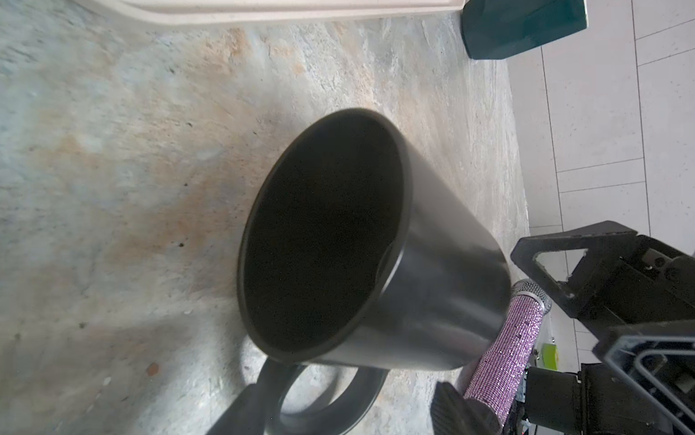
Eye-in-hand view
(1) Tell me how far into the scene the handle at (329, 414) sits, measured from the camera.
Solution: 14.2 cm
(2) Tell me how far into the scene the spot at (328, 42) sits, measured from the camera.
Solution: 17.3 cm
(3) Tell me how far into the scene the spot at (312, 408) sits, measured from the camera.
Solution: 14.4 cm
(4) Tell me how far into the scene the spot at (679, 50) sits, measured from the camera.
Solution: 44.7 cm
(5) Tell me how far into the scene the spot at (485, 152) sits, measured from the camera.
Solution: 38.2 cm
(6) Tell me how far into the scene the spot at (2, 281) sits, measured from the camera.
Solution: 7.6 cm
